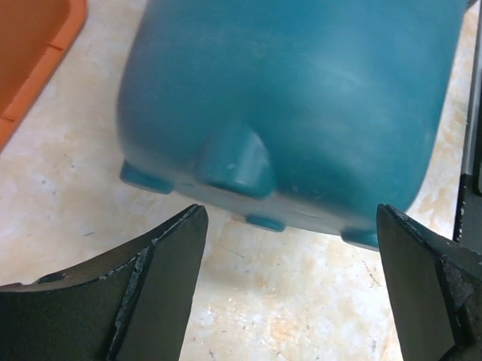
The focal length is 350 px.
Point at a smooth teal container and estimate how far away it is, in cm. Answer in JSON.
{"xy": [285, 81], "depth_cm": 14.2}
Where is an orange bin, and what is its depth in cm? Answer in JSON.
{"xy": [14, 17], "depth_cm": 26.2}
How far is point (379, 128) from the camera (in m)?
0.157
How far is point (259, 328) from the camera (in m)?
0.310
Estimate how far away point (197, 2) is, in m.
0.151
